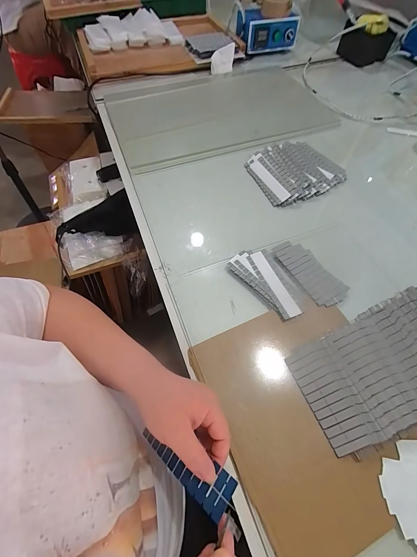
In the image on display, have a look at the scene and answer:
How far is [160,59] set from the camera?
2.764 feet

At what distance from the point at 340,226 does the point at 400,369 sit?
0.29 metres

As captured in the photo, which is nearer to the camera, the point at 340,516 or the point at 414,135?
the point at 340,516

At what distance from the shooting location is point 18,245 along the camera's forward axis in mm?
1073

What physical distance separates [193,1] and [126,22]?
401 mm

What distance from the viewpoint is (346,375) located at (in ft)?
1.09

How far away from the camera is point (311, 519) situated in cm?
28.2

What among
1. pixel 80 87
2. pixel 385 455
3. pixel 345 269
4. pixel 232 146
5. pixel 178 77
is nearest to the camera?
pixel 385 455

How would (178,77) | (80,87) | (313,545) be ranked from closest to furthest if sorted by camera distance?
(313,545), (178,77), (80,87)

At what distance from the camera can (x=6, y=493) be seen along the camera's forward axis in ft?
0.56

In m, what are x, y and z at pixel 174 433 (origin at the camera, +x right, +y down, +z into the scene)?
(-0.031, 0.147, 0.246)

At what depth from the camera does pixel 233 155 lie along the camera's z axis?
61.8 centimetres

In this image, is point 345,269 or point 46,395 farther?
point 345,269

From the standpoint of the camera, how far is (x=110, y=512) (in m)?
0.22

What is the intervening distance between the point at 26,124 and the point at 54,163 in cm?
18.9

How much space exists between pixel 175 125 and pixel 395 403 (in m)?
0.69

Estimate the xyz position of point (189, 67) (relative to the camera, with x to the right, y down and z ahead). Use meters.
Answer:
(-0.058, -0.640, 0.808)

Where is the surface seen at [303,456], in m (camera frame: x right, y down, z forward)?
(0.115, 0.216, 0.312)

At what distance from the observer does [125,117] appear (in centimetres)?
65.3

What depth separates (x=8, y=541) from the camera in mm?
161

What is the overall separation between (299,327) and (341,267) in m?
0.17

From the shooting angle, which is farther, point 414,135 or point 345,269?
point 414,135

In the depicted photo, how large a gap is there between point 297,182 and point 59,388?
20.42 inches
